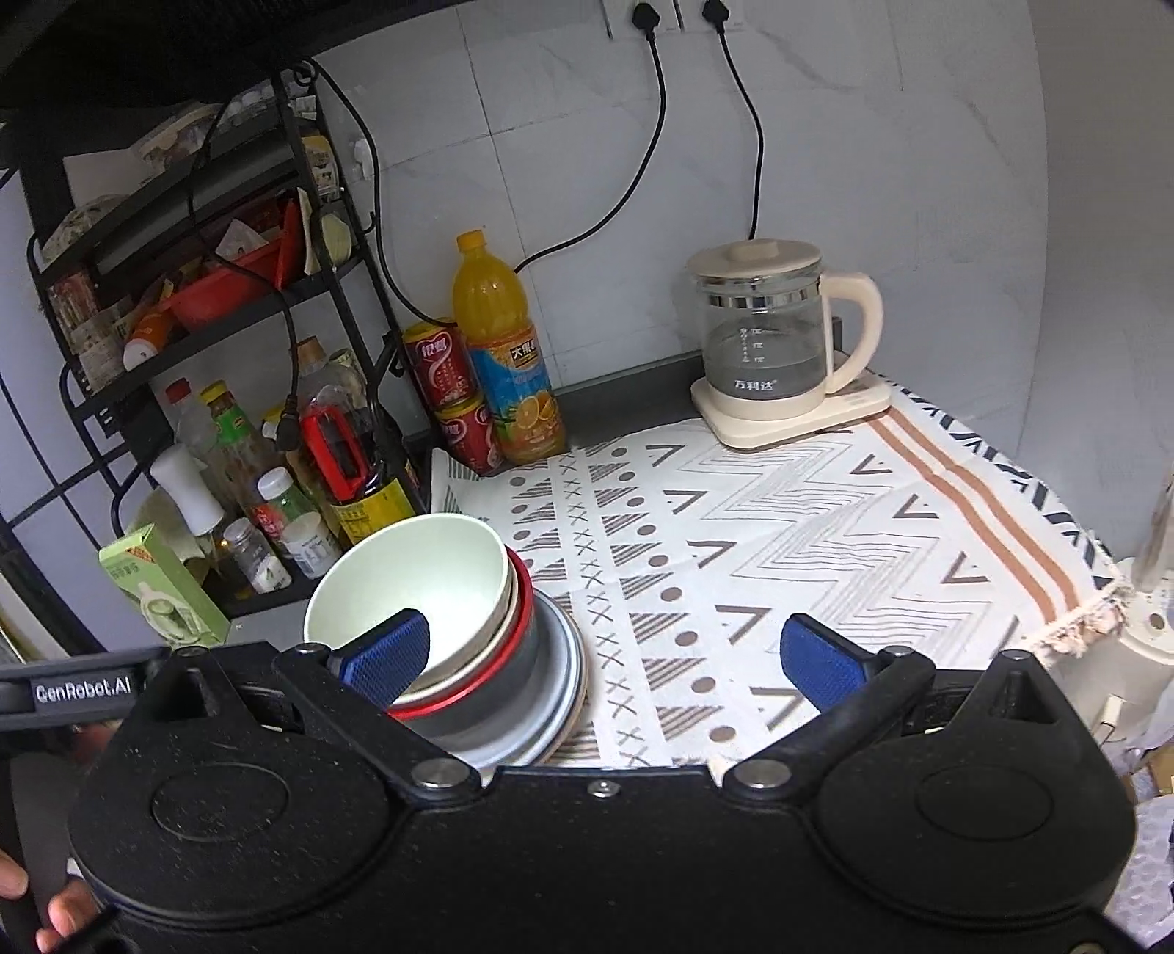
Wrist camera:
> Given a maximum jaw aperture of 40 mm, is the orange juice bottle too wide to be grasped between the jaws? Reply YES or NO.
YES.
> Which way across the photo must the green carton at (144, 568) be dragged so that it reaches the orange juice bottle? Answer right or left.
Right.
> Locate the patterned cloth at (894, 528) first; is the green carton at (144, 568) on its left or right side in the image?
Left.
